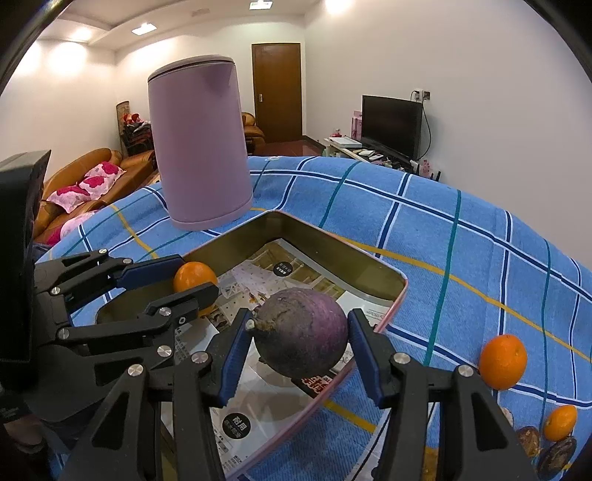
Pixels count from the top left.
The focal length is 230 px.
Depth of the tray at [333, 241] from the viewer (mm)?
189
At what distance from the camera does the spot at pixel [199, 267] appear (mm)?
156
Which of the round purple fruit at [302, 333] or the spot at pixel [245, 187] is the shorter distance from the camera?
round purple fruit at [302, 333]
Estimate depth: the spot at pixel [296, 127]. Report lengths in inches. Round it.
151
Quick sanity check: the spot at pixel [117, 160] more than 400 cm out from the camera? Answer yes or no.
no
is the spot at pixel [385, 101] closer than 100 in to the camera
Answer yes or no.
yes
